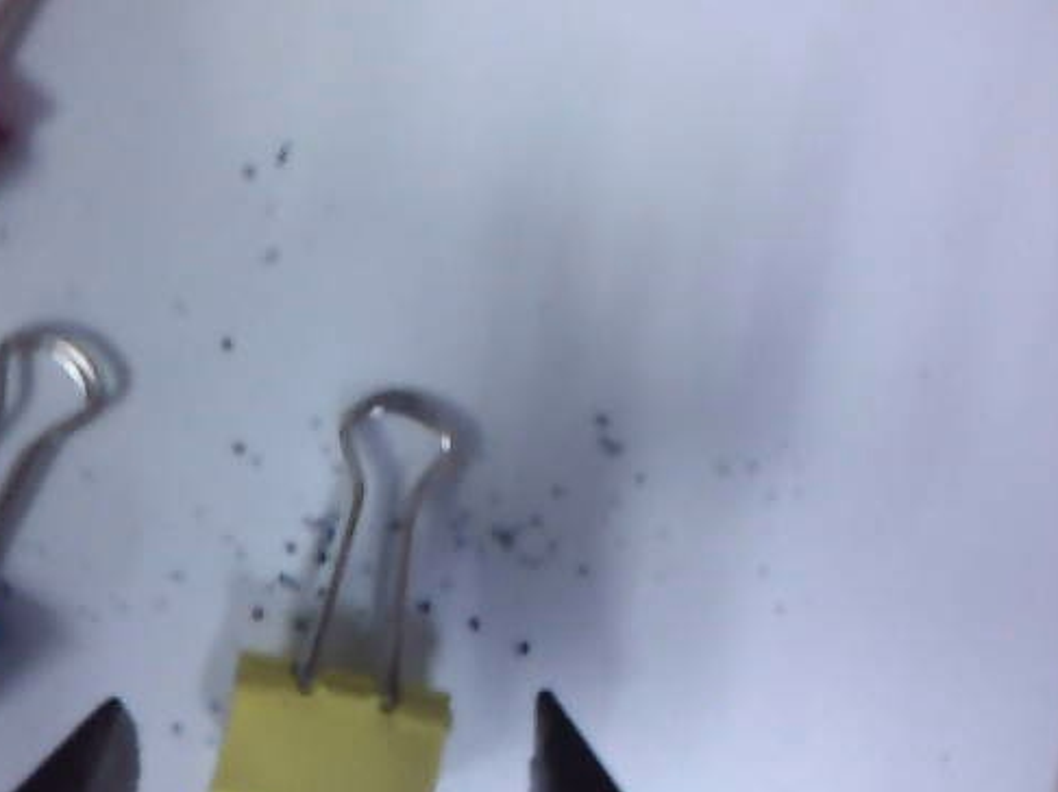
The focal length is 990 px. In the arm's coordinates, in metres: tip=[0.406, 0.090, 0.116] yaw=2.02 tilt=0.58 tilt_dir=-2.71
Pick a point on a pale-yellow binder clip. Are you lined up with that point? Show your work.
Pale-yellow binder clip: at (329, 749)
Spot straight below the gripper: (363, 627)
Offset right in the picture: about -0.003 m
Offset up in the picture: about -0.012 m
Picture right, in the arm's axes = (cos(yaw), sin(yaw)) = (cos(2.02), sin(2.02)) = (-0.434, 0.901)
Picture up, in the arm's axes = (-sin(yaw), cos(yaw)) = (-0.901, -0.434)
Move = offset right * picture right + offset up * picture up = -0.003 * (-0.434, 0.901) + (-0.012) * (-0.901, -0.434) = (0.012, 0.003) m
New position = tip + move = (0.406, 0.090) + (0.012, 0.003) = (0.418, 0.093) m
Length of the move = sqrt(0.012^2 + 0.003^2) = 0.012 m
Lined up (within 0.02 m)? 0.012 < 0.02, so yes
